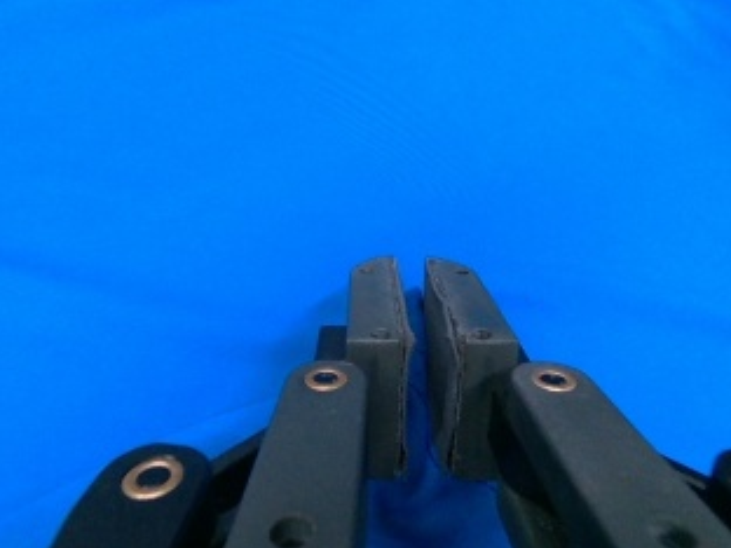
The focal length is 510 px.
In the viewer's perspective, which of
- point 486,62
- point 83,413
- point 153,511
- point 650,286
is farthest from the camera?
point 486,62

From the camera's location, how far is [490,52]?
16.4 cm

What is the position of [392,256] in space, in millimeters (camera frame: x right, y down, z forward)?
(6, -4, 107)

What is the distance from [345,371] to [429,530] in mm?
31

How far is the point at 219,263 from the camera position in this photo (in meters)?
0.122

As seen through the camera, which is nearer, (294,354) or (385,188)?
(294,354)

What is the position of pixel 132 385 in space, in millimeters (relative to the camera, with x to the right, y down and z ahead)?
(-49, 24, 108)

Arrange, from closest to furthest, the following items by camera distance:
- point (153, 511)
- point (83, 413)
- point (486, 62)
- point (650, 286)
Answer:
point (153, 511) → point (83, 413) → point (650, 286) → point (486, 62)

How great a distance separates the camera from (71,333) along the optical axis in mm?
112

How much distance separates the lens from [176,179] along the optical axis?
0.433 feet

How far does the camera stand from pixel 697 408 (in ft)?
0.374

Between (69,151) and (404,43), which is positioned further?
(404,43)

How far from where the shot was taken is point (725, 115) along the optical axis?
6.25 inches

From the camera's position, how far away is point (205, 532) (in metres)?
0.058

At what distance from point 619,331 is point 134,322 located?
11.3 centimetres

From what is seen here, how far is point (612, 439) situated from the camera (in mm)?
61

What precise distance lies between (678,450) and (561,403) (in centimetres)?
5.8

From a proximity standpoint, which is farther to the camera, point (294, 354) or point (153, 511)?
point (294, 354)

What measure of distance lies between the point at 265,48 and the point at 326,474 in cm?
13.9

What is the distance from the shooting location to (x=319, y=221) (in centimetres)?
13.0

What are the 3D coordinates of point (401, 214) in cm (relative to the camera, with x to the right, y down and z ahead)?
(0.9, -1.6, 13.3)

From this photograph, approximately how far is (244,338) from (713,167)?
0.141 m

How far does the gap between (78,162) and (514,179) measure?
116 mm
